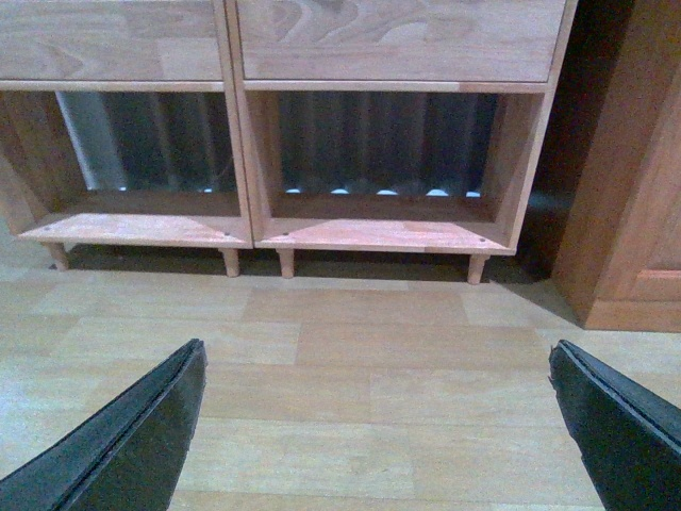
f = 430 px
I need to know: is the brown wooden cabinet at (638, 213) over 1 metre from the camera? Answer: No
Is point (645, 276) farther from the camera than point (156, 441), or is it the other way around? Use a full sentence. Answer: Out of point (645, 276) and point (156, 441), the one further from the camera is point (645, 276).
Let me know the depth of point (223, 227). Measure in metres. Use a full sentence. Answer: In camera coordinates, point (223, 227) has a depth of 1.039 metres.
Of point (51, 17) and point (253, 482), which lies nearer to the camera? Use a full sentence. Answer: Between point (253, 482) and point (51, 17), the nearer to the camera turns out to be point (253, 482).
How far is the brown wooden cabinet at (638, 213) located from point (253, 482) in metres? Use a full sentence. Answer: Point (253, 482) lies at a distance from the brown wooden cabinet at (638, 213) of about 0.795 metres.
